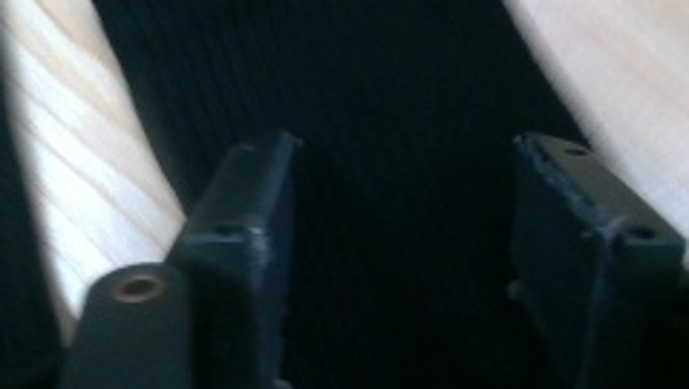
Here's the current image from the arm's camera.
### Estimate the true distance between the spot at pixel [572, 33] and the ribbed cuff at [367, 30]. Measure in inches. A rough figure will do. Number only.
2

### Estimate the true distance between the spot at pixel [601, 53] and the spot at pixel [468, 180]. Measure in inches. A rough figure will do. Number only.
2

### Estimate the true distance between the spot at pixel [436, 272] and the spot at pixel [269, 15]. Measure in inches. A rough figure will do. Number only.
2

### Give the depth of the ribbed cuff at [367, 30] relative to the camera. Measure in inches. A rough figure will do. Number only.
4

